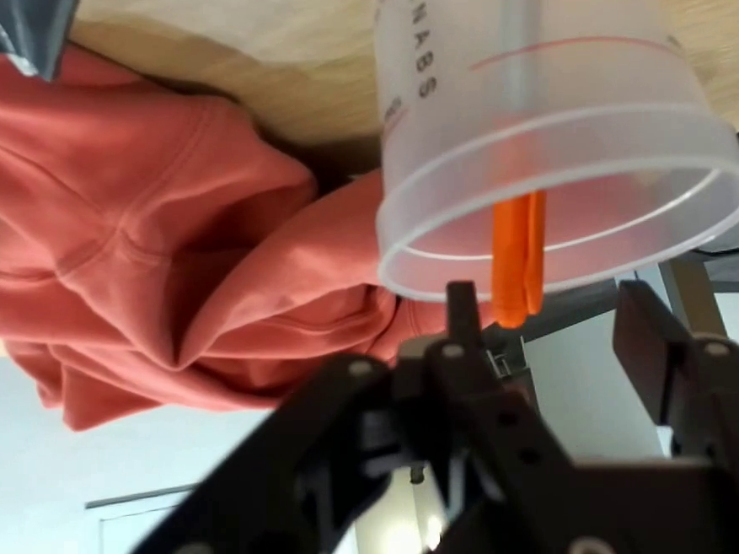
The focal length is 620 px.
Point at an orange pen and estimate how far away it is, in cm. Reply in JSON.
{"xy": [515, 260], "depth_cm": 16.3}
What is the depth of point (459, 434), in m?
0.099
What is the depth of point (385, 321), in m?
0.403
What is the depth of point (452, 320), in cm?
14.3
